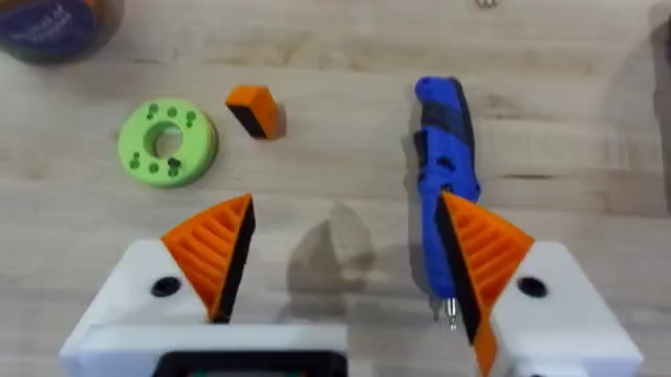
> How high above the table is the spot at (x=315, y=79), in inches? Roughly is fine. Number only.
0
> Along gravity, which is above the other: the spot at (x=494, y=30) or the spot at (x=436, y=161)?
spot at (x=436, y=161)
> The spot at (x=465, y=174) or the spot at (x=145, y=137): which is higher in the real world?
spot at (x=465, y=174)
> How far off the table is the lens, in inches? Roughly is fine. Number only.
14
